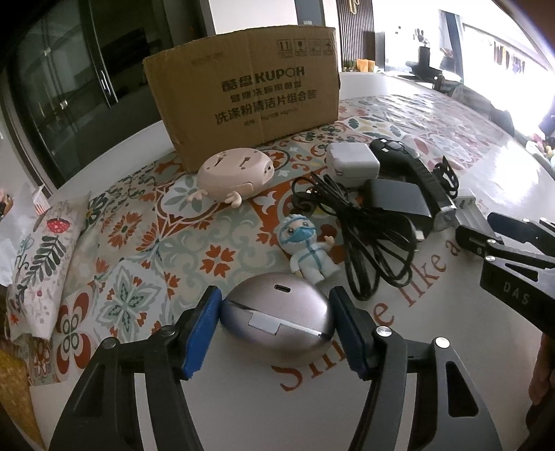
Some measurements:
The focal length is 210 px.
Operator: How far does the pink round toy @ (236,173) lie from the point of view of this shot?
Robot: 0.162m or so.
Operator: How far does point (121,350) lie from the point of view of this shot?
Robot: 0.059m or so.
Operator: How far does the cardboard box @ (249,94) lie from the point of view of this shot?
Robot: 0.194m or so.
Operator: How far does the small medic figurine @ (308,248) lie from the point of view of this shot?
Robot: 0.130m or so.
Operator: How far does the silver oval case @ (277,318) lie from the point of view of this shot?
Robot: 0.092m or so.
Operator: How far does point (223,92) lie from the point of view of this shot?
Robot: 0.180m or so.
